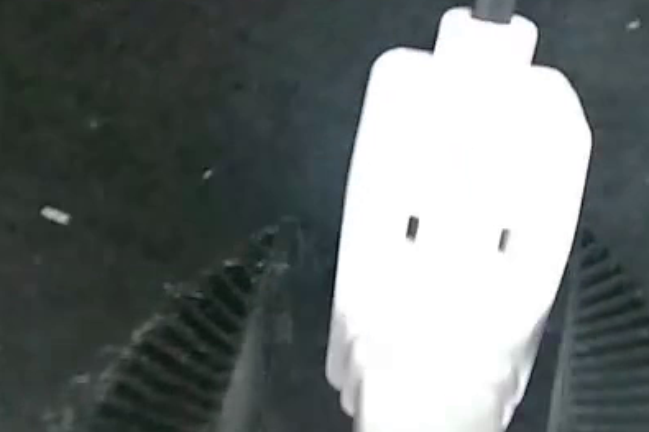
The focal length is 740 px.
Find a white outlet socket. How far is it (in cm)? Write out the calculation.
Pixel: (457, 209)
Opposite edges: (338, 262), (550, 305)
Apparent span = √((550 - 338)² + (305 - 262)²) = 216 px
Physical span ≈ 3.0 cm
Distance = focal length · physical span / apparent span = 740 · 3.0 / 216 = 10.3 cm
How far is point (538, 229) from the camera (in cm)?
9.9
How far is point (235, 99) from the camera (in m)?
0.11
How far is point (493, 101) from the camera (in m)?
0.10
